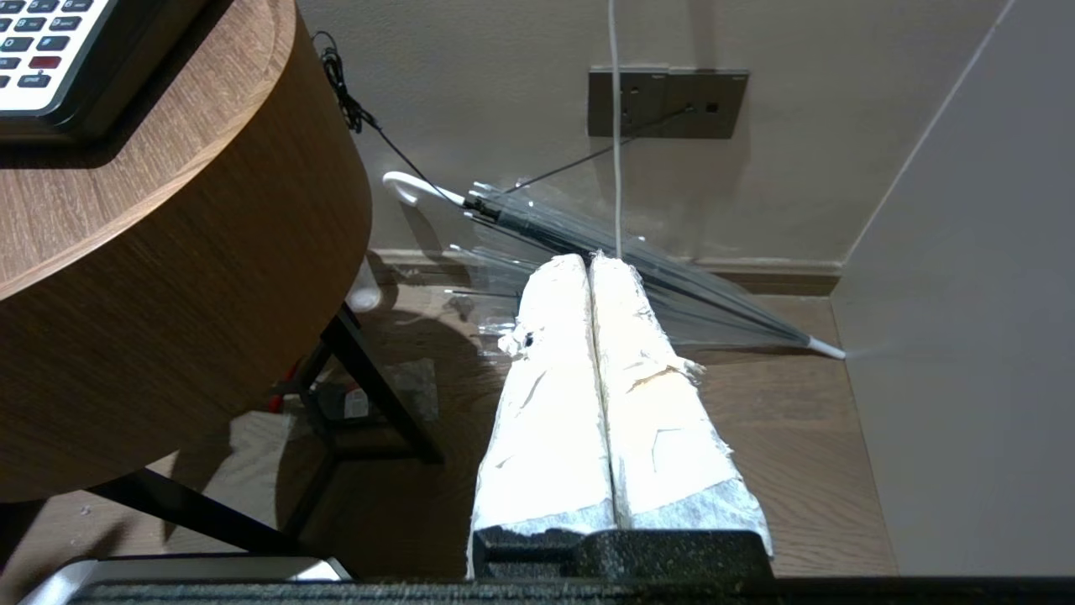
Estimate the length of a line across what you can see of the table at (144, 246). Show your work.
True size ≈ 16.8 cm
Edge pixels: (83, 160), (254, 402)
Size in pixels = √((254 − 83)² + (402 − 160)²) = 296 px
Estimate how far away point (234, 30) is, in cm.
34.5
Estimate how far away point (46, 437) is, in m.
0.28
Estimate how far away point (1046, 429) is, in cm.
44.7
